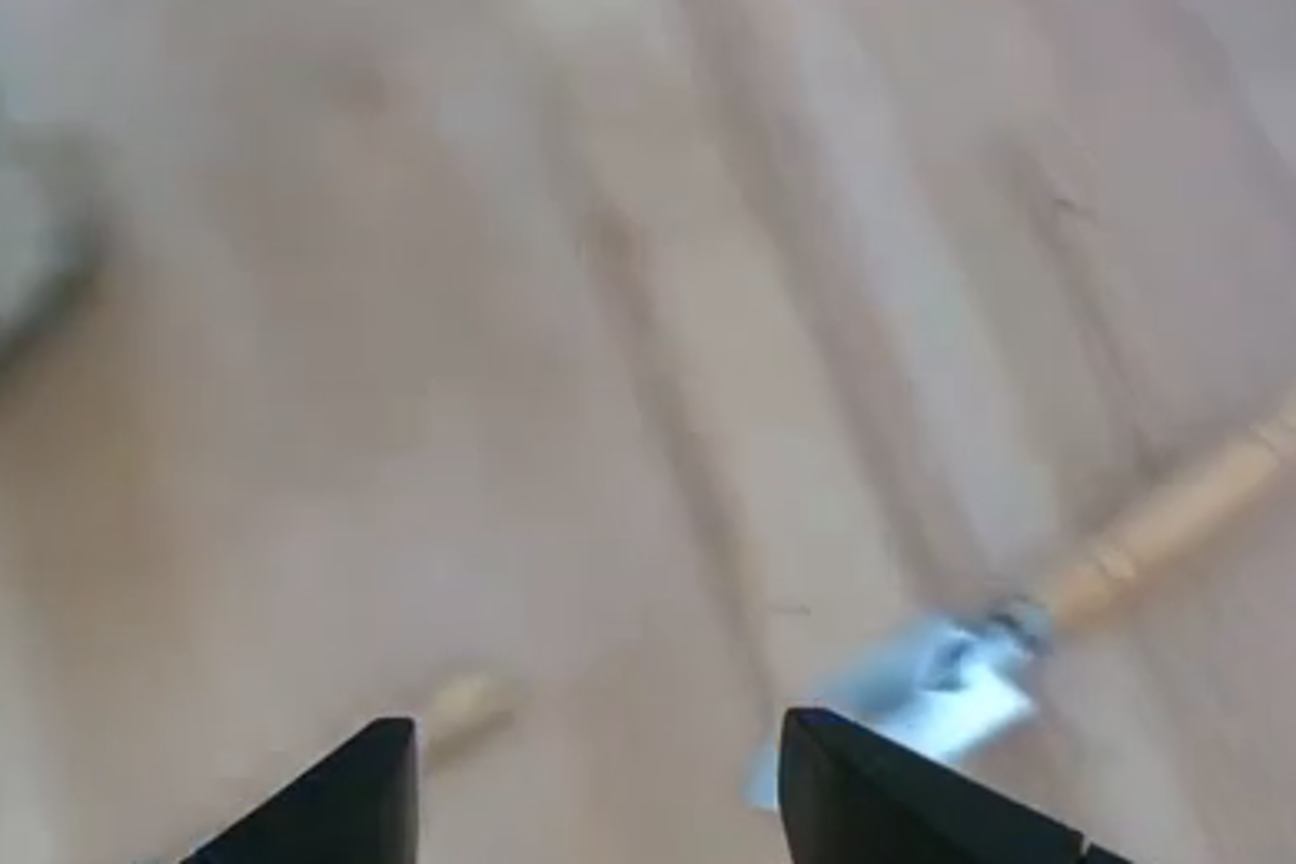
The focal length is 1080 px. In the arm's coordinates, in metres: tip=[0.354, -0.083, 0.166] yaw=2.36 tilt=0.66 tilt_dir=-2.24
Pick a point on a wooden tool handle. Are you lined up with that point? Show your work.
Wooden tool handle: at (1224, 483)
Going straight down, the gripper lands at: (593, 838)
Gap right in the picture ≈ 0.163 m
Gap up in the picture ≈ 0.086 m
Picture right, in the arm's axes = (cos(yaw), sin(yaw)) = (cos(2.36), sin(2.36)) = (-0.710, 0.704)
Picture up, in the arm's axes = (-sin(yaw), cos(yaw)) = (-0.704, -0.710)
Move = gap right × picture right + gap up × picture up = 0.163 × (-0.710, 0.704) + 0.086 × (-0.704, -0.710) = (-0.176, 0.054) m
Target = tip + move = (0.354, -0.083) + (-0.176, 0.054) = (0.178, -0.029) m
Length of the move = √((-0.176)² + 0.054²) = 0.184 m
Lined up (within 0.02 m)? 0.184 ≥ 0.02, so no
